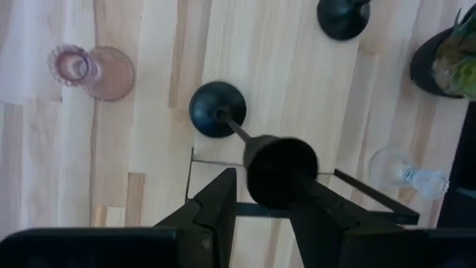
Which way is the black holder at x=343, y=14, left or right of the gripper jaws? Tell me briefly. Right, that's it.
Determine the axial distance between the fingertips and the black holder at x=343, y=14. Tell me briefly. About 0.243 metres.
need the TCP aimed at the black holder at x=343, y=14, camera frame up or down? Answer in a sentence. Head up to aim at the black holder at x=343, y=14.
